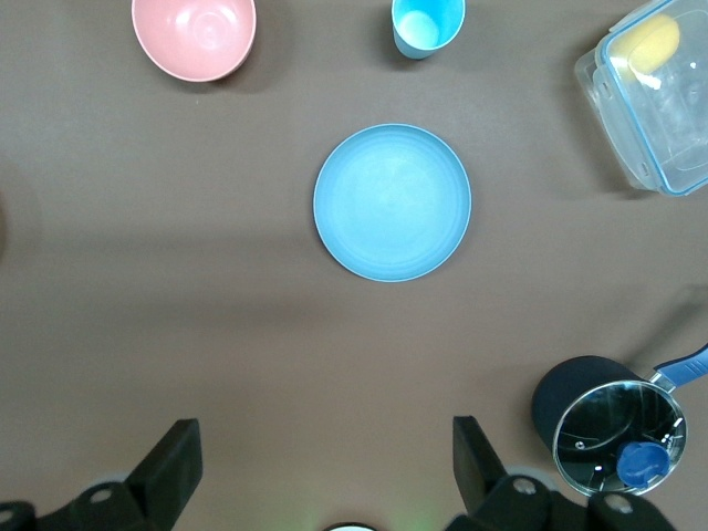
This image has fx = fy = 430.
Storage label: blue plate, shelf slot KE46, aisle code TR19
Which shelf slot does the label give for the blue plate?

The label gives shelf slot KE46.

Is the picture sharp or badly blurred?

Mostly sharp

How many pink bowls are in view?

There is one pink bowl.

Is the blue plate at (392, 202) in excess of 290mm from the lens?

yes

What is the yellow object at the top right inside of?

It is inside a clear plastic container.

